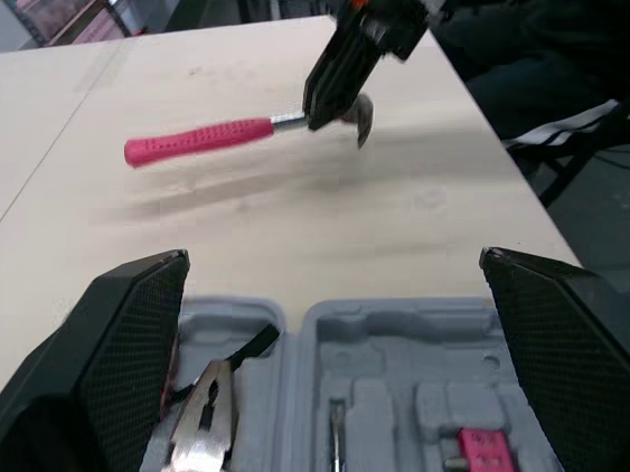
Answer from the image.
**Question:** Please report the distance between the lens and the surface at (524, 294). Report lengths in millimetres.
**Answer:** 87 millimeters

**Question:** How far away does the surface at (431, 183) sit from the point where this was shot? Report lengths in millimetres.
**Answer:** 326 millimeters

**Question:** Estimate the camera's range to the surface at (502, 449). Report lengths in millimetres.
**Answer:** 176 millimeters

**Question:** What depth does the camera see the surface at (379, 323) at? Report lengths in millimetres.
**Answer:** 226 millimeters

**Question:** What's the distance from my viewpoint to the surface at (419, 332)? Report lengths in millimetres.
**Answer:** 226 millimeters

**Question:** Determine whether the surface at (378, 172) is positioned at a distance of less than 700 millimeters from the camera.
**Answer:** yes

